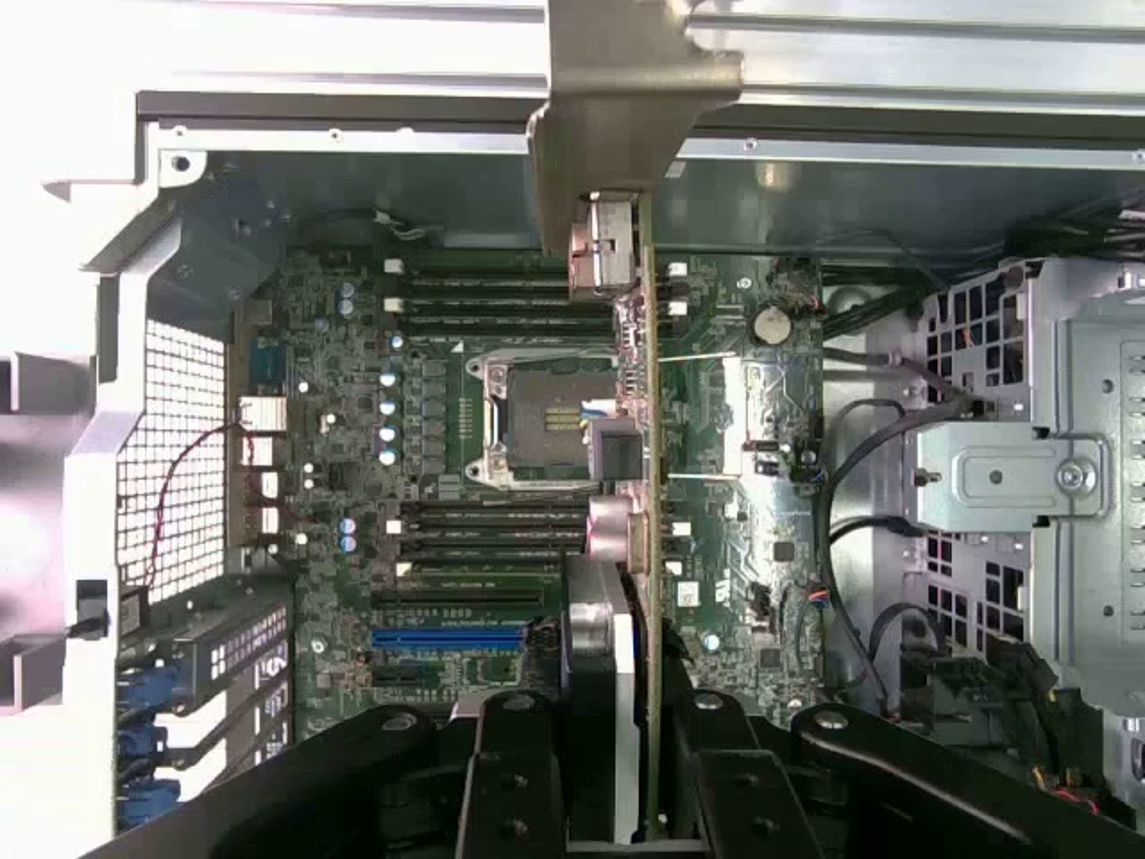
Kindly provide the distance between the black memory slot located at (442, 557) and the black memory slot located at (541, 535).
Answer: 5.5 centimetres.
